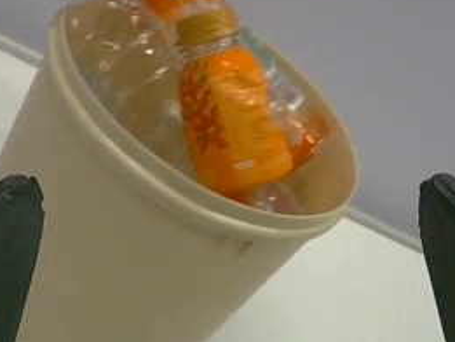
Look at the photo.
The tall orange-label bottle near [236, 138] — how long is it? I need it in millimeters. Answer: 117mm.
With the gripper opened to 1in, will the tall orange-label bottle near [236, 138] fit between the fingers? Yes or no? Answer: No.
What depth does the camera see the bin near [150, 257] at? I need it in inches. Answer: 15.5in.
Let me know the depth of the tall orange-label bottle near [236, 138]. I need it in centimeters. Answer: 42.1cm.
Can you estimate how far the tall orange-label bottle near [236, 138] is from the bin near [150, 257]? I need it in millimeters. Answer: 87mm.
